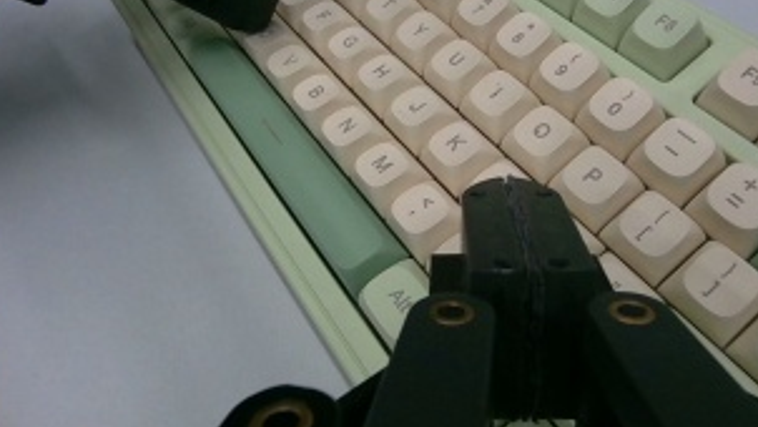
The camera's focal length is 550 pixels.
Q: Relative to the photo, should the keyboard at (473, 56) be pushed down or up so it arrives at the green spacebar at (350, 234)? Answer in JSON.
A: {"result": "down"}
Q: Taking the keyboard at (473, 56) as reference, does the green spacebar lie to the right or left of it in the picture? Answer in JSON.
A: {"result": "left"}
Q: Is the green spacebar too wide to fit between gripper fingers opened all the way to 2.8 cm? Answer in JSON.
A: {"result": false}
